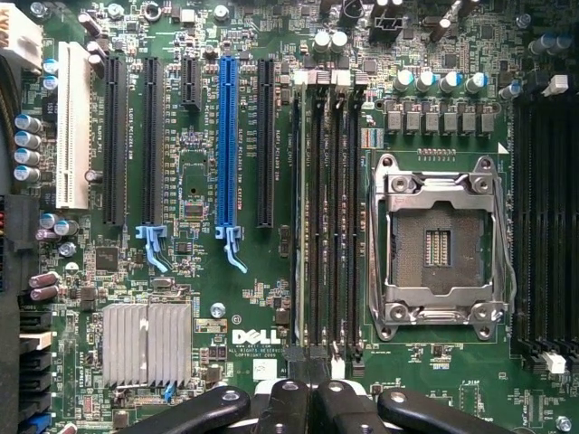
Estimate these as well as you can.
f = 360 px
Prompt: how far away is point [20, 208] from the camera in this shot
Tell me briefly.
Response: It's about 17.9 centimetres away.

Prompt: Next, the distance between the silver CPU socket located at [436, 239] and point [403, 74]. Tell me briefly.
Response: Just about 9.2 centimetres.

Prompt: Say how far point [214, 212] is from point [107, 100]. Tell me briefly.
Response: Somewhere around 8.3 centimetres.

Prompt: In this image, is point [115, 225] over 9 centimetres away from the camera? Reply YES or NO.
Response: YES

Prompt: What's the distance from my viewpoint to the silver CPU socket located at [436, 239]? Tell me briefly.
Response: The depth is 19.7 centimetres.

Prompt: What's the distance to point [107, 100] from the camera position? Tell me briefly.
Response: Estimated at 18.9 centimetres.

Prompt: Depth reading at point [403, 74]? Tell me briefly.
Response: Point [403, 74] sits about 19.3 centimetres away.

